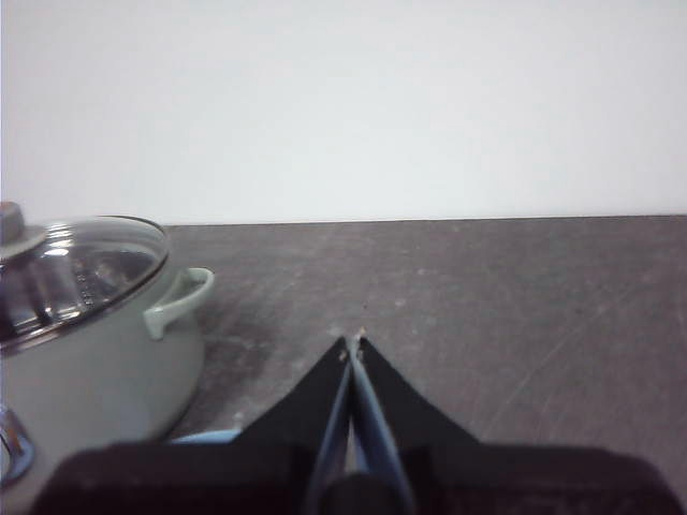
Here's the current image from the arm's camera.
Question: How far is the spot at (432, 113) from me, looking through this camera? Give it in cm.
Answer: Somewhere near 72.5 cm.

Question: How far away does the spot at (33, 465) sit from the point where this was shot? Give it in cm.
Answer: I'd estimate 30.4 cm.

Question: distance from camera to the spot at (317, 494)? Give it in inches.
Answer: The spot at (317, 494) sits about 3.2 in away.

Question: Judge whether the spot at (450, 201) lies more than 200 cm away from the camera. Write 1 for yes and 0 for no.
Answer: 0

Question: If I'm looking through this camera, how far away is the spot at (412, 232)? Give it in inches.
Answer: That's 29.7 in.

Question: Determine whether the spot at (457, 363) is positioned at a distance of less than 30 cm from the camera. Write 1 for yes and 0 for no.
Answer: 0

